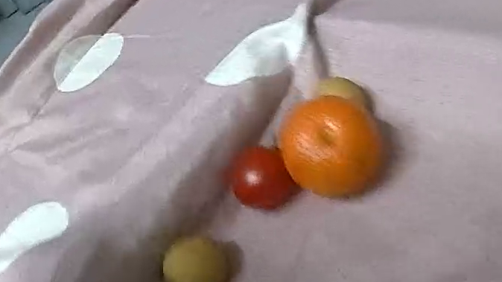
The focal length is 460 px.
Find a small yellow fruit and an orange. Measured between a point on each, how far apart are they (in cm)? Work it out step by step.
Small yellow fruit: pixel (194, 264), depth: about 19.0 cm
Orange: pixel (331, 143), depth: about 17.8 cm
Offset across the image: about 7.4 cm
Depth offset = 19.0 - 17.8 = 1.2 cm
Distance = sqrt(offset across the image^2 + depth offset^2) = sqrt(7.4^2 + 1.2^2) = 7.5 cm
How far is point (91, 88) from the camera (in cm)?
35.2
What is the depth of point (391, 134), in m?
0.205
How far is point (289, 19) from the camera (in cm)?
23.1
